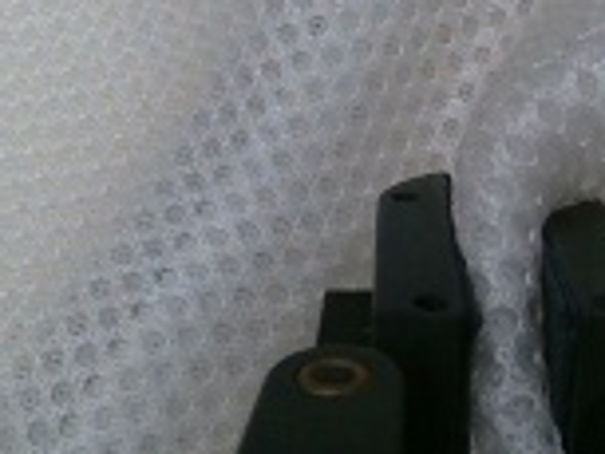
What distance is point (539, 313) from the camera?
0.090m

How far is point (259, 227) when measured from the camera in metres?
0.126

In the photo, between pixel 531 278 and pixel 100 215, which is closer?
pixel 531 278

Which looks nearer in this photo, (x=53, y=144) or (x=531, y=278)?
(x=531, y=278)

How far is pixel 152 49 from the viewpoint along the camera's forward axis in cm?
14.2

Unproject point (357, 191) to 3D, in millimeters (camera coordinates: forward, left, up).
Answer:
(125, -8, 5)

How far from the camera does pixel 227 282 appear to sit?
12.4cm

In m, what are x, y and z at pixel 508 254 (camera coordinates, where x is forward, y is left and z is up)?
(0.090, -0.022, -0.003)

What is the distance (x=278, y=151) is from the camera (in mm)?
128

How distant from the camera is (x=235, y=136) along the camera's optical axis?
131 mm

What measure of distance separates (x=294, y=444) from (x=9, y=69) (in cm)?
10.5

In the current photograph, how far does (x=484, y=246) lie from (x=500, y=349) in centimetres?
1.1

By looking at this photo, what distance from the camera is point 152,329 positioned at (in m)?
0.123

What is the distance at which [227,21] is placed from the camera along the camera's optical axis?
0.137m

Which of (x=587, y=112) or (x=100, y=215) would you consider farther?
(x=100, y=215)

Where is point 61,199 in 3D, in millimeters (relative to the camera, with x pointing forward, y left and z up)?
(138, 36, 4)

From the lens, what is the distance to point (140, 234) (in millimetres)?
130

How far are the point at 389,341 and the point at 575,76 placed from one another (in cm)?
3.4

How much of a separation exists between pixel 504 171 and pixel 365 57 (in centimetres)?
4.2

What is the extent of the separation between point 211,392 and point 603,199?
2.32 inches

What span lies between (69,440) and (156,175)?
4.0cm
